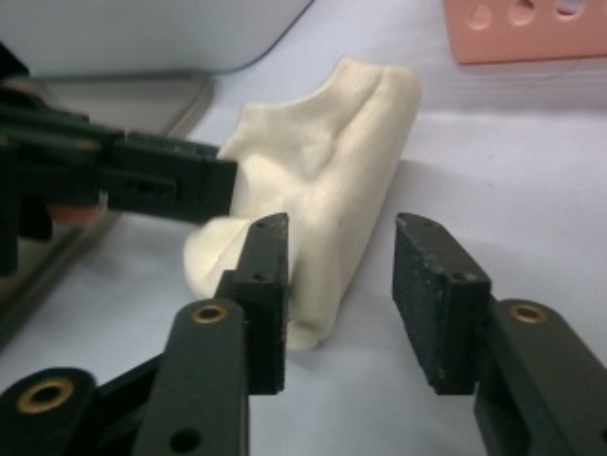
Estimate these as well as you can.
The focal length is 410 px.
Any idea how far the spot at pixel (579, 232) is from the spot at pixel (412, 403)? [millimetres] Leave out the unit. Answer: 66
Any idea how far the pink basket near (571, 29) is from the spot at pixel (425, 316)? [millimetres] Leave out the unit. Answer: 133
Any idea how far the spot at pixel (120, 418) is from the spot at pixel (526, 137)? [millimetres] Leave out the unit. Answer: 144
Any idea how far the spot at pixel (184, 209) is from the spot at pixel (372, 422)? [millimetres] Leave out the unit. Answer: 86
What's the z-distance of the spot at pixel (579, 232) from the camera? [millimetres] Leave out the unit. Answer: 113
